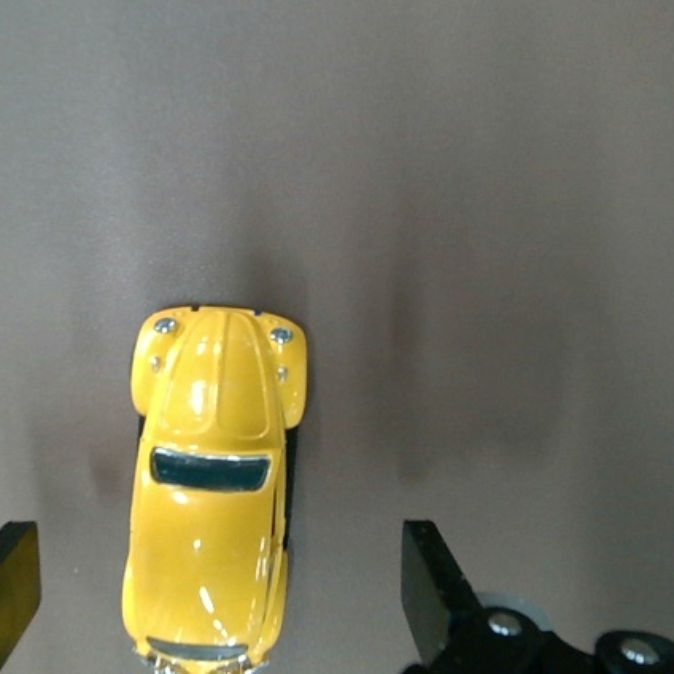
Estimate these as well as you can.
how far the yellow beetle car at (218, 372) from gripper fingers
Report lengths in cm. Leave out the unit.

4.4

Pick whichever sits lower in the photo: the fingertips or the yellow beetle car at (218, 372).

the fingertips

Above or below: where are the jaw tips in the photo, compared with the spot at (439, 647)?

above

